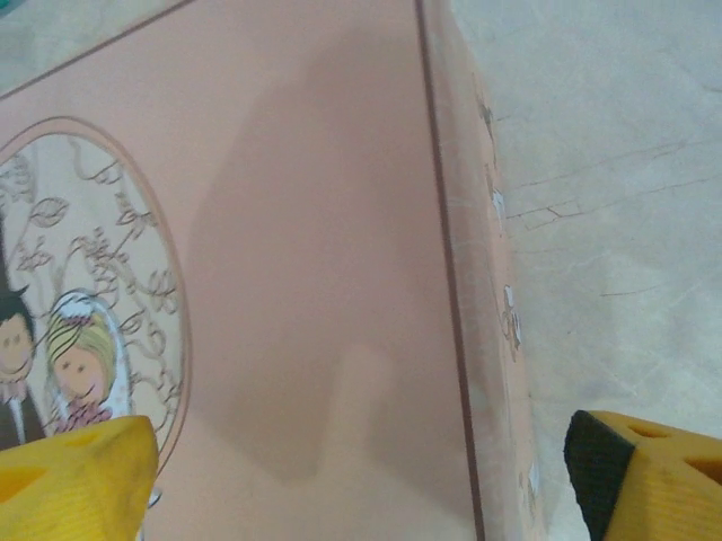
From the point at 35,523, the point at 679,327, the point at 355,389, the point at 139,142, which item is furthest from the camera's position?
the point at 679,327

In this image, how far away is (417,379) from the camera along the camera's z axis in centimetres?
8.1

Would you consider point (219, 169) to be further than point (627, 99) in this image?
No

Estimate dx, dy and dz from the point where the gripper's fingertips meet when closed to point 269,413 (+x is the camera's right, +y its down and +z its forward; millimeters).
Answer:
(-20, -4, 3)

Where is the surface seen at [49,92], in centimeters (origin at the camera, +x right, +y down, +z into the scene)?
(-9.0, -5.2, 12.8)

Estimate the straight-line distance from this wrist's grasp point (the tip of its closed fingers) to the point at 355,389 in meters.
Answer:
0.014

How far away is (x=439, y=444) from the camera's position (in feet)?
0.261

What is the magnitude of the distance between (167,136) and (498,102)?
111 mm

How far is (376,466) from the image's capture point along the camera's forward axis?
0.279 feet

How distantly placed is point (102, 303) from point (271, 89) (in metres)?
0.074

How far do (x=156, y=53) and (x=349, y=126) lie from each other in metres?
0.059

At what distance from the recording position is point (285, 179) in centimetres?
9.3

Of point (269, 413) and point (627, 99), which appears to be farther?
point (627, 99)

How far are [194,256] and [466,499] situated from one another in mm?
77

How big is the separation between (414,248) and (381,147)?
0.067 feet

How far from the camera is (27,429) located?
0.136 meters

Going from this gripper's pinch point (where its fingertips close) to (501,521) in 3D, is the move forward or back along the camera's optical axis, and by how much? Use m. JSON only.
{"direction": "back", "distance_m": 0.017}

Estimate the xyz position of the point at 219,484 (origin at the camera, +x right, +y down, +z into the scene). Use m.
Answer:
(-0.032, 0.050, 0.103)

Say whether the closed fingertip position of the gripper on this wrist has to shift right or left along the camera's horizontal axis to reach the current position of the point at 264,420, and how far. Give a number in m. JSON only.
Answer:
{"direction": "left", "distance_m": 0.021}

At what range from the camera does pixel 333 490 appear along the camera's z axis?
89 mm

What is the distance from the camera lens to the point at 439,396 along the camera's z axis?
7.9 cm

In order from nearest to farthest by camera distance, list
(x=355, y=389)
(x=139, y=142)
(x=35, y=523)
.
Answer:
(x=35, y=523) < (x=355, y=389) < (x=139, y=142)

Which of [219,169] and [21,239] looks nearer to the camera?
[219,169]

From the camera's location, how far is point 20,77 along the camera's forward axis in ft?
0.928

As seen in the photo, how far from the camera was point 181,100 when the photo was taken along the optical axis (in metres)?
0.106

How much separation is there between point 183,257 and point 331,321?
4.3 cm

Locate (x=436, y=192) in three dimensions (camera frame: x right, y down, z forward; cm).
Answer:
(1.4, -1.4, 7.9)
